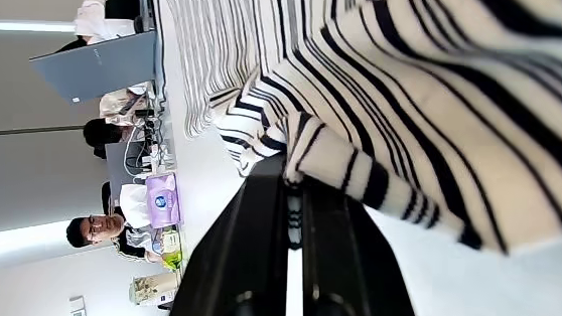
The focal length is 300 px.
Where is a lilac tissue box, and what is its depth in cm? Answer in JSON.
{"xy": [163, 204], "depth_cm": 73.3}
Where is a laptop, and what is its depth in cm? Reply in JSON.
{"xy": [85, 73], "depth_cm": 75.0}
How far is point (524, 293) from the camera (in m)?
0.079
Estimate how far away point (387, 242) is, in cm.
6.3
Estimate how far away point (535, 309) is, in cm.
7.8
